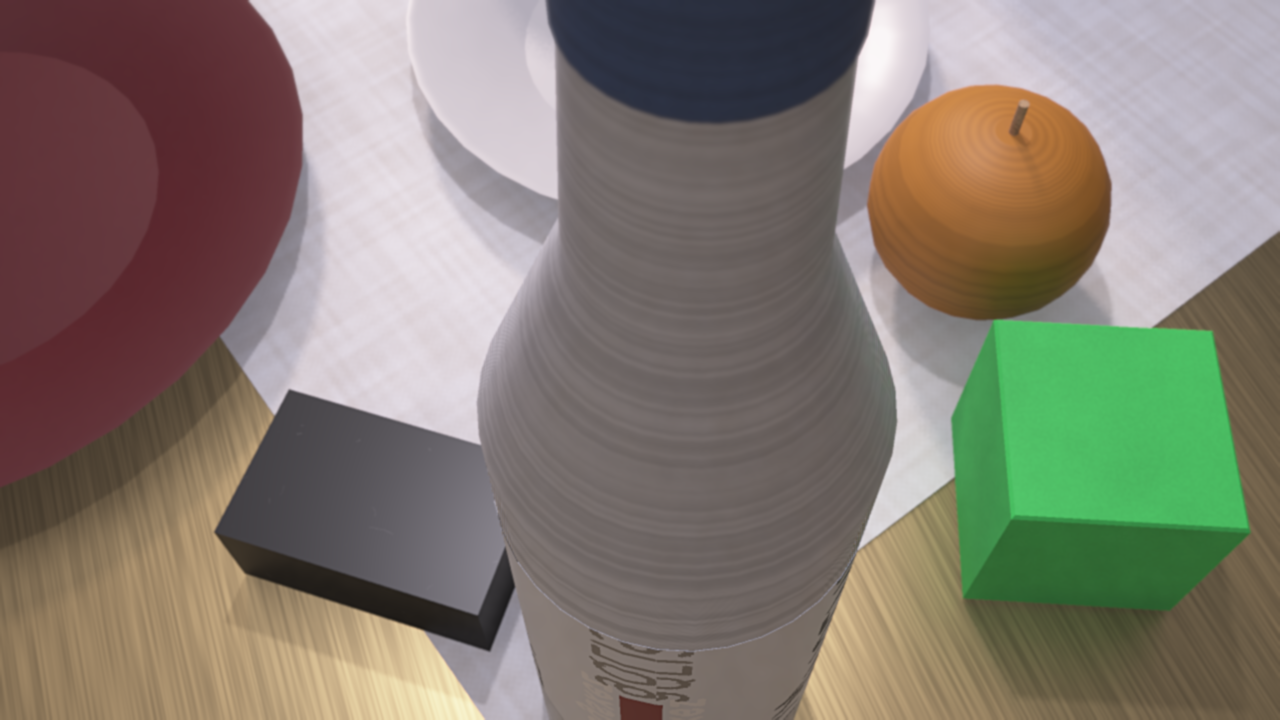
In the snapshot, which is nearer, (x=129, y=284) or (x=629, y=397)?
(x=629, y=397)

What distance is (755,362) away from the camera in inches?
5.69

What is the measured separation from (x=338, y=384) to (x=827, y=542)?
20.3cm

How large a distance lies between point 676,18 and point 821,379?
2.48 inches

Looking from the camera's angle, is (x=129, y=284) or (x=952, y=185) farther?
(x=129, y=284)

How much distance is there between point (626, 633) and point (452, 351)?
175mm

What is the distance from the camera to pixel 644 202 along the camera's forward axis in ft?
0.403

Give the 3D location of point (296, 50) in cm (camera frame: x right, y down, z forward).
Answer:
(-10.8, -9.7, 40.5)

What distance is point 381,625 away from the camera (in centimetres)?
31.1

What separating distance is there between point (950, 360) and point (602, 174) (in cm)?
24.0

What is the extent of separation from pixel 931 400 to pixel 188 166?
220 millimetres

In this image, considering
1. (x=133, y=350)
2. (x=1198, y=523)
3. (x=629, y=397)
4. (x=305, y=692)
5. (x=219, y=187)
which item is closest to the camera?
(x=629, y=397)

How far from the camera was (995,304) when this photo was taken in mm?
323

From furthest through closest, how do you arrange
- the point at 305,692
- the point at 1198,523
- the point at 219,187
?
the point at 219,187
the point at 305,692
the point at 1198,523

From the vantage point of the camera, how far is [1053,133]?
31.4 centimetres

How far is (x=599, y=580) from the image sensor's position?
171 millimetres

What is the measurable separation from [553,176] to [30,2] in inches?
7.17

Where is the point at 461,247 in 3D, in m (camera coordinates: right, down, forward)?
(-0.051, -0.032, 0.366)

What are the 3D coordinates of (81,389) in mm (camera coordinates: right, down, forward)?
(-142, 8, 328)

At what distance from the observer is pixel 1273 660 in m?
0.305

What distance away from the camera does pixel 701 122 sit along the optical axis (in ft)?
0.363

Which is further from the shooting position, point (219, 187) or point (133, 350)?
point (219, 187)

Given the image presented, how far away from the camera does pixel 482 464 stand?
30.2 cm
